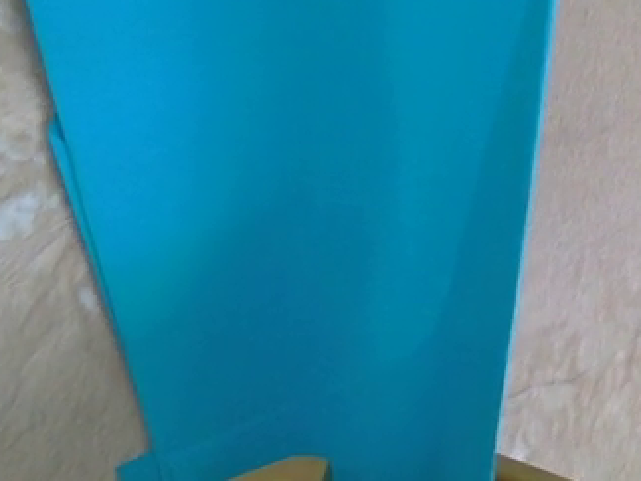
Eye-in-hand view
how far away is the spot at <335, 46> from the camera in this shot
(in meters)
0.109 meters

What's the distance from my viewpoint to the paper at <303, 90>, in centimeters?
10.8 centimeters

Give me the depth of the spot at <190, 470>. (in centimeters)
9.5 centimeters

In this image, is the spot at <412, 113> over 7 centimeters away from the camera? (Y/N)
Y

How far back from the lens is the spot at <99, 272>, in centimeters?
9.8 centimeters

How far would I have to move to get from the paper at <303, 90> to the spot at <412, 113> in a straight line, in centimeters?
1.6 centimeters

